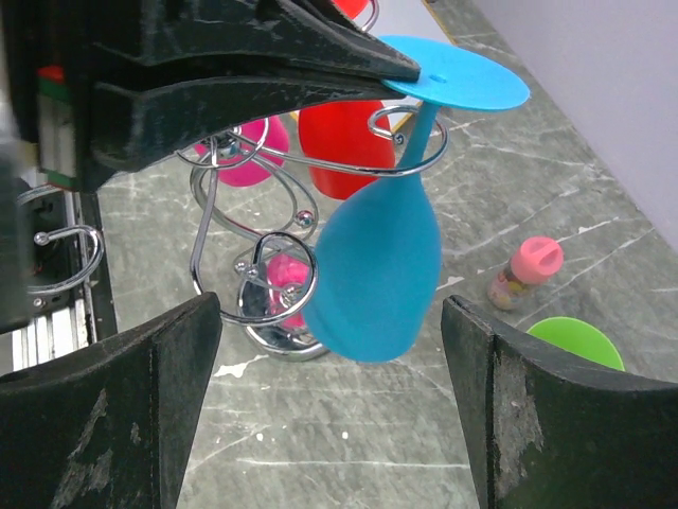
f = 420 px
Q1. How far does the hand have to reach forward to get level with the small pink-capped bottle at <537, 260>, in cm?
A1. 16.6 cm

Q2. What lateral correction lines the TCP up with the small pink-capped bottle at <537, 260>, in cm?
A2. right 18.6 cm

